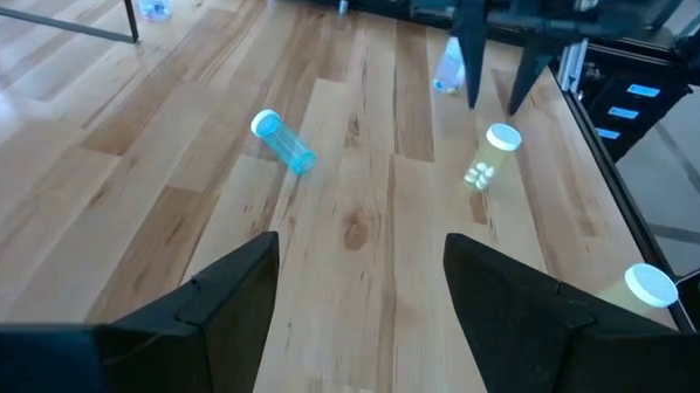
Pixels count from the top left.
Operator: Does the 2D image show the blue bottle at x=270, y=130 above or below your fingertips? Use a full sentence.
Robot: In the 2D image, the blue bottle at x=270, y=130 is above the fingertips.
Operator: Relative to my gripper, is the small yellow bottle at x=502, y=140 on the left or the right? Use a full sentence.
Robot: In this image, the small yellow bottle at x=502, y=140 sits on the gripper's right.
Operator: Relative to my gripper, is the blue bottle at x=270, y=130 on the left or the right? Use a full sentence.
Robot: In this image, the blue bottle at x=270, y=130 sits on the gripper's left.
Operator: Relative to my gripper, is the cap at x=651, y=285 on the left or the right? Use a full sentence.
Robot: In this image, the cap at x=651, y=285 sits on the gripper's right.
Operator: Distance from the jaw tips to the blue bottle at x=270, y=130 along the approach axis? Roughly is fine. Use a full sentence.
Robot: The blue bottle at x=270, y=130 lies ahead of the gripper tips, along the gripper axis, by 23 cm.
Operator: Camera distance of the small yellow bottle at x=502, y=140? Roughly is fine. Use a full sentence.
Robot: By my estimate, the small yellow bottle at x=502, y=140 is 31 cm from the camera.
